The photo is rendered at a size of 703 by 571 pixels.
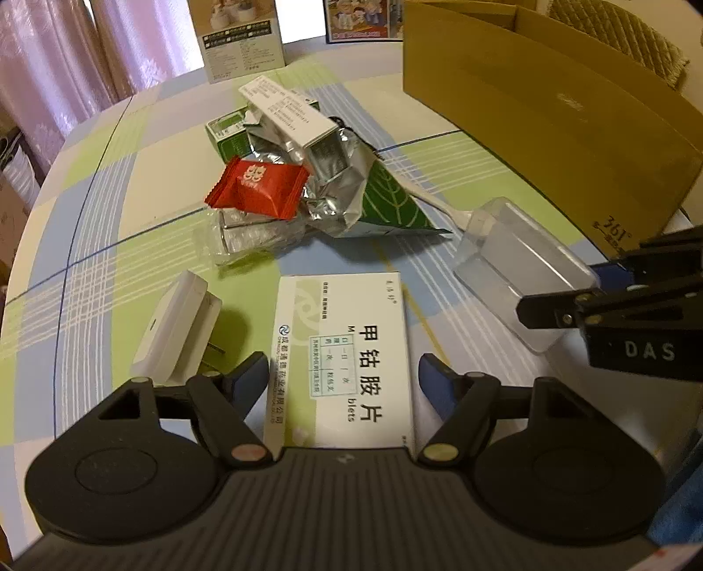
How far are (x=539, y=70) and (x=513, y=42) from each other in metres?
0.032

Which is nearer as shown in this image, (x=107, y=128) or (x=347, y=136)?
(x=347, y=136)

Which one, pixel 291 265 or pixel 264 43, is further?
pixel 264 43

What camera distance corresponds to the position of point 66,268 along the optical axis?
243 mm

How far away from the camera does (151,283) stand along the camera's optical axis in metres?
0.226

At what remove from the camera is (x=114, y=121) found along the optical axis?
418 mm

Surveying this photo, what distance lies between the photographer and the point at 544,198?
249mm

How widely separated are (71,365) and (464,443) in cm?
27.7

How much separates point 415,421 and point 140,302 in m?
0.210

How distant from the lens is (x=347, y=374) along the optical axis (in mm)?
150

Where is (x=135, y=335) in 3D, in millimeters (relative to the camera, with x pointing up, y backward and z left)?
(-40, -202, 153)

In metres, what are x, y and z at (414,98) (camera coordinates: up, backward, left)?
(0.222, -0.350, -0.084)

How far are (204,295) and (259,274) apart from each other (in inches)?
2.61

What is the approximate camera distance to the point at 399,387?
14.4cm

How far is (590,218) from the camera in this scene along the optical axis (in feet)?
0.682

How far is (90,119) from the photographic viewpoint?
452mm

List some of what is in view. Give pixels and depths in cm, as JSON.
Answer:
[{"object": "medicine box", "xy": [347, 364], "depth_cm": 15.2}, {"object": "leaf-printed foil pouch", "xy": [382, 201], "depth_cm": 20.4}, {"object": "red sachet", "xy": [257, 189], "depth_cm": 20.7}, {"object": "green box", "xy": [229, 135], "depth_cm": 27.7}, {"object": "white adapter", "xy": [175, 325], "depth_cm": 14.4}, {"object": "desk", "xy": [110, 193], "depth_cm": 29.7}]

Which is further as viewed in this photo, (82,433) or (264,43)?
(264,43)
